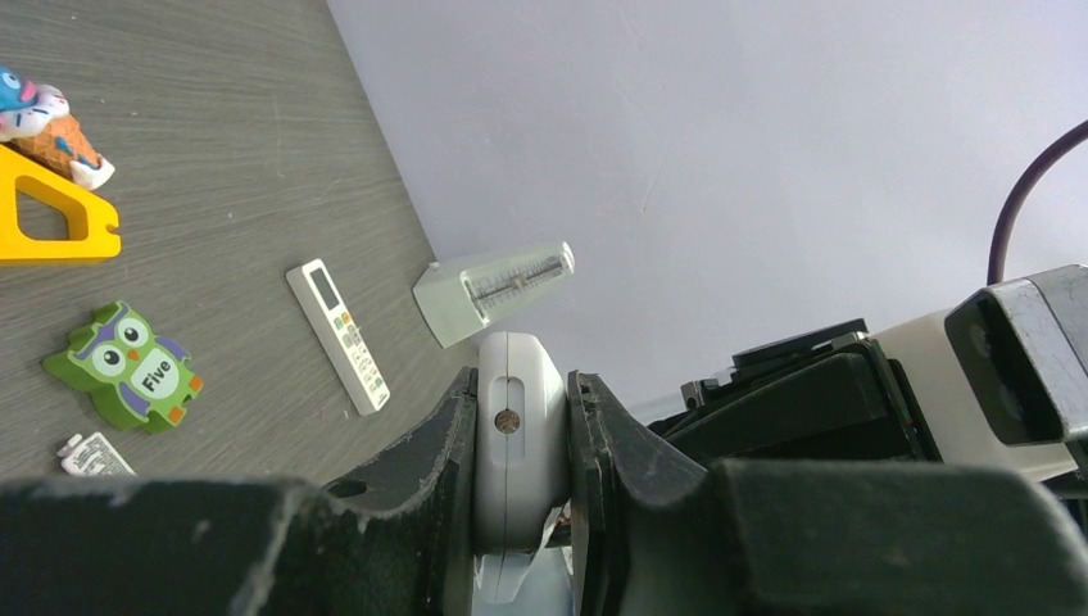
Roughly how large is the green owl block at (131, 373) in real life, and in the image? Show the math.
True size ≈ 7.0 cm
Edges: (79, 329), (182, 415)
Apparent size = √((182 - 79)² + (415 - 329)²) = 134 px
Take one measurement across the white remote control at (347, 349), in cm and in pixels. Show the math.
True size ≈ 14.7 cm
Edges: (302, 265), (378, 408)
Apparent size = √((378 - 302)² + (408 - 265)²) = 162 px
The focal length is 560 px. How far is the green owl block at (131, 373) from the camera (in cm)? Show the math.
Depth = focal length × true size / apparent size = 560 × 7.0 / 134 = 29.3 cm
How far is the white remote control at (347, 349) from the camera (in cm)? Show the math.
Depth = focal length × true size / apparent size = 560 × 14.7 / 162 = 50.8 cm
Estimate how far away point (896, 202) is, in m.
0.758
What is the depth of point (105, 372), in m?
0.291
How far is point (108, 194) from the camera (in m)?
0.346
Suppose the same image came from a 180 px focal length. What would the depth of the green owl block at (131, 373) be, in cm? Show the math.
Depth = focal length × true size / apparent size = 180 × 7.0 / 134 = 9.4 cm
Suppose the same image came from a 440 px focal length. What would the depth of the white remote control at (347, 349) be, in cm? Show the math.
Depth = focal length × true size / apparent size = 440 × 14.7 / 162 = 39.9 cm
